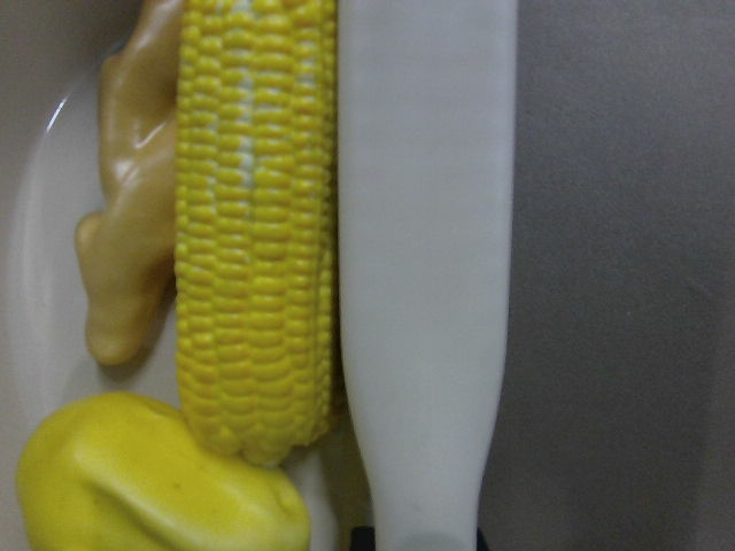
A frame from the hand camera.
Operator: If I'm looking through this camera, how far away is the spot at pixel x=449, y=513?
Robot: The spot at pixel x=449, y=513 sits about 4.6in away.
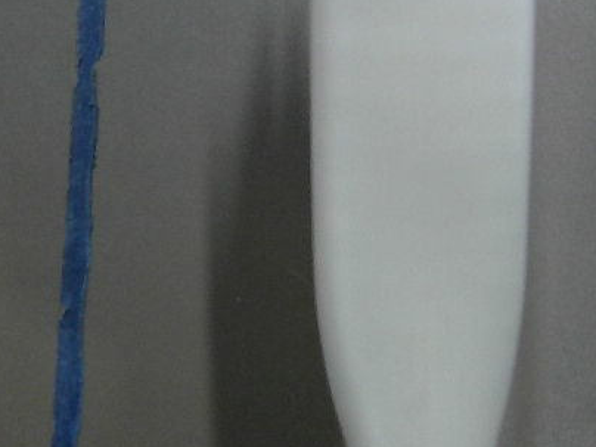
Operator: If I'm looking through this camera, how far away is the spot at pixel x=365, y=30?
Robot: The spot at pixel x=365, y=30 sits about 4.7in away.
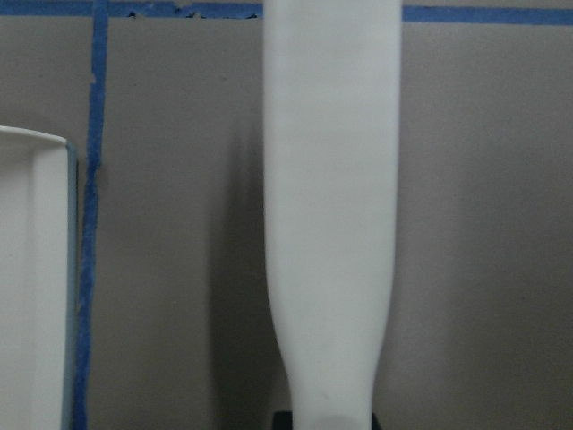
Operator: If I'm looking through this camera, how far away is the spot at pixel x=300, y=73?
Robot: The spot at pixel x=300, y=73 sits about 4.8in away.
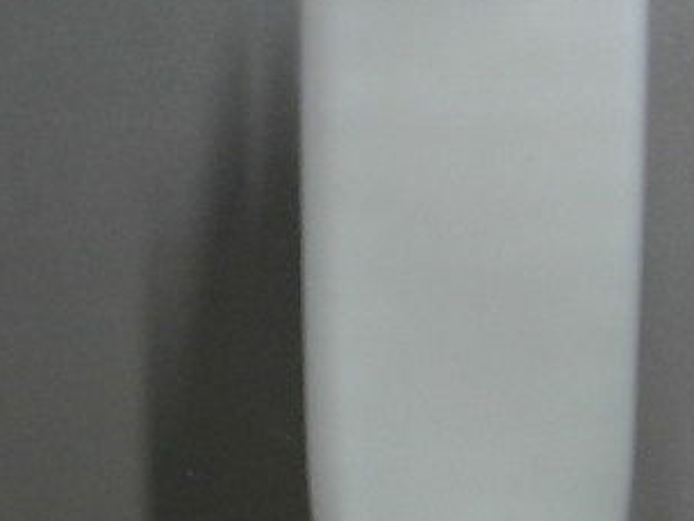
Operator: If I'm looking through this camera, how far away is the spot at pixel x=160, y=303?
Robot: The spot at pixel x=160, y=303 sits about 9.4in away.
